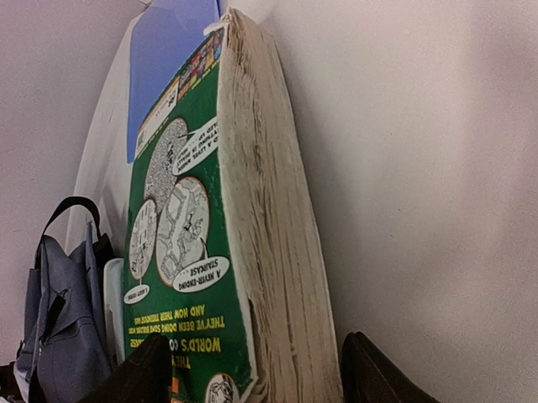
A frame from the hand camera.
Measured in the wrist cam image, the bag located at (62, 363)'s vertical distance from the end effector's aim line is 10 cm down.
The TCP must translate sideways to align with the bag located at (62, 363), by 16 cm left.
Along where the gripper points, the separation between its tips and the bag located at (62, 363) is 3 cm.
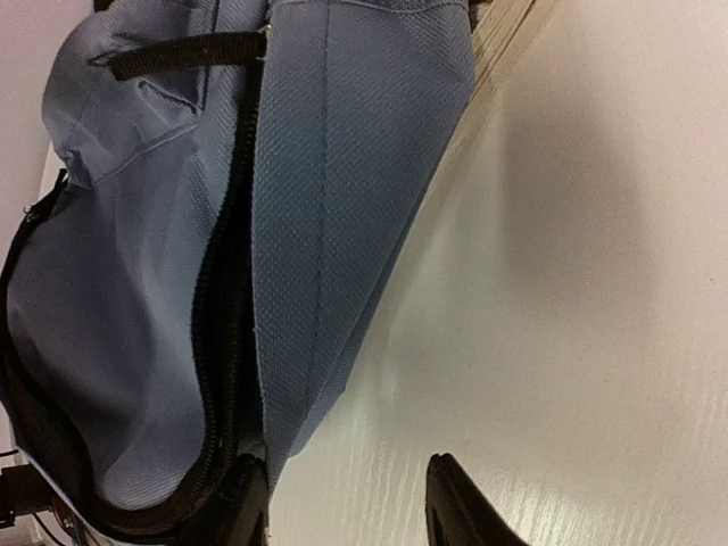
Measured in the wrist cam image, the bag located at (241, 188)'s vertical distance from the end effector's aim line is 7 cm up.
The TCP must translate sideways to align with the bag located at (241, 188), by 3 cm left.
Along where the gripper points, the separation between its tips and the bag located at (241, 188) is 2 cm.
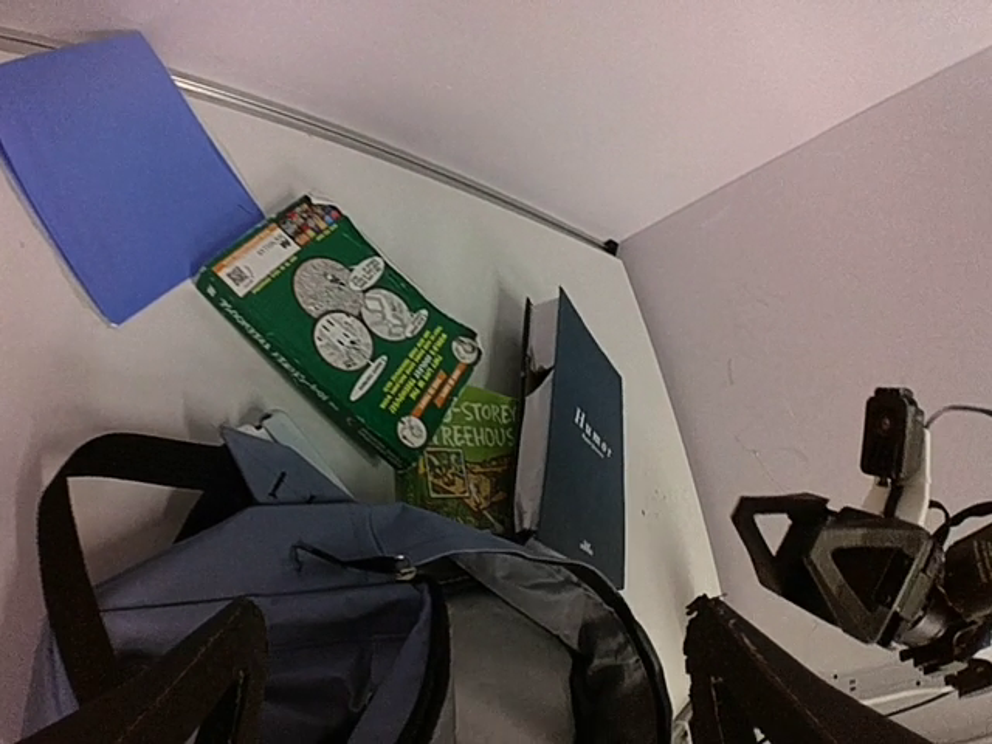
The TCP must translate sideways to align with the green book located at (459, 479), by 2 cm left.
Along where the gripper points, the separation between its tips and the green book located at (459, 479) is 26 cm.
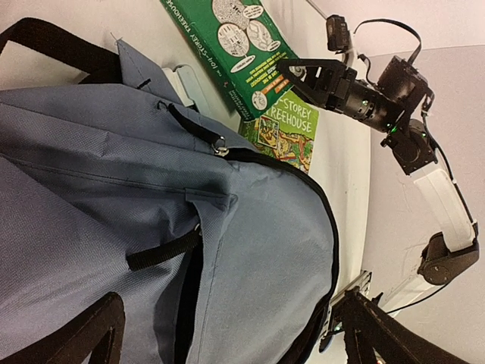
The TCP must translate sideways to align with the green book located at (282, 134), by 6 cm right.
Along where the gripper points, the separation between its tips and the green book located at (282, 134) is 28 cm.
